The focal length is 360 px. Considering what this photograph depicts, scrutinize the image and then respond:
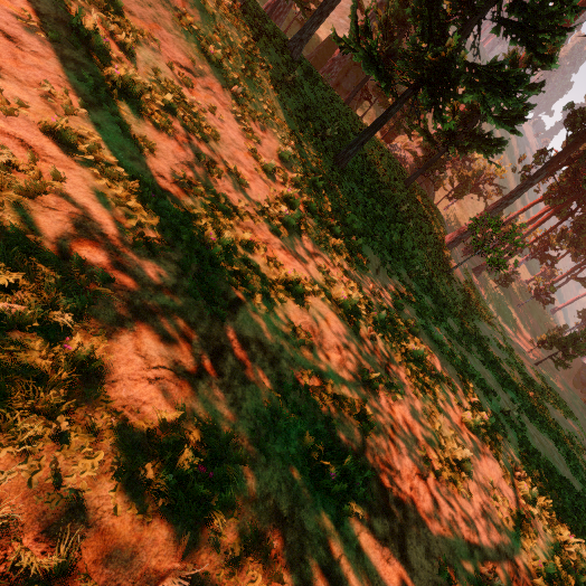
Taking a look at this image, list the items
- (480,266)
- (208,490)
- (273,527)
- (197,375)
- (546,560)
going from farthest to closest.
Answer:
1. (480,266)
2. (546,560)
3. (197,375)
4. (273,527)
5. (208,490)

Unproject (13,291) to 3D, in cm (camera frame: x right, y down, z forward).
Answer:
(-258, 0, 353)

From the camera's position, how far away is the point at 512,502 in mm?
9180

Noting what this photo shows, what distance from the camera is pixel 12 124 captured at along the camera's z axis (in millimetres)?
5304

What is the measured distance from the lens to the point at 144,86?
9036 millimetres

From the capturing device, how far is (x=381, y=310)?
38.7 feet

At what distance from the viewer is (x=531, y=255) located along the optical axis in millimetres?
52422

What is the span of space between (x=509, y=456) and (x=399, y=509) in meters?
7.84

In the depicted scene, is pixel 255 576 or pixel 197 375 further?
pixel 197 375

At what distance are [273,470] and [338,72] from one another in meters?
37.8

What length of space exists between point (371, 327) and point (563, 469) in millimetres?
13815

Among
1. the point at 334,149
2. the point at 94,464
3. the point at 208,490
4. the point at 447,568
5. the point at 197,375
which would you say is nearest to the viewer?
the point at 94,464

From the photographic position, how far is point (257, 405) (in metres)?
5.01

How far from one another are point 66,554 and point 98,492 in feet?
1.56

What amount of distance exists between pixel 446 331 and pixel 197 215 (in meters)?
13.3

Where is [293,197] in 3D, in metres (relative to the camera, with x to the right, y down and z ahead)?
(0.06, -3.01, 11.59)

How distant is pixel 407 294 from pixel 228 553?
1370 centimetres

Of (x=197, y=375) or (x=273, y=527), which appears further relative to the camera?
(x=197, y=375)

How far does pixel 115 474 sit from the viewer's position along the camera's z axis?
3.03 m

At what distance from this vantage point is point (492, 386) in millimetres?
15880

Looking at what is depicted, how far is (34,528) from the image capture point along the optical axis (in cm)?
245

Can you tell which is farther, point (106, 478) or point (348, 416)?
point (348, 416)

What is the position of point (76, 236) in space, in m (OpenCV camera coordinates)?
(-2.64, -0.68, 4.64)
